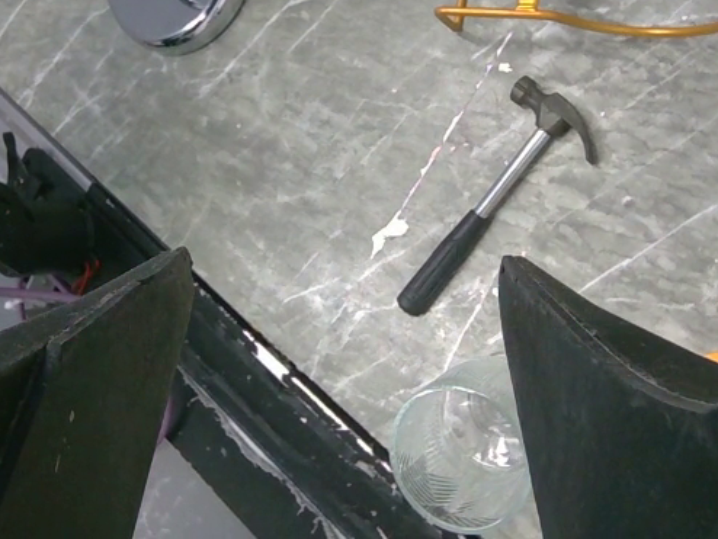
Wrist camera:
The gap from the gripper tips to the small hammer is around 25.9 centimetres.
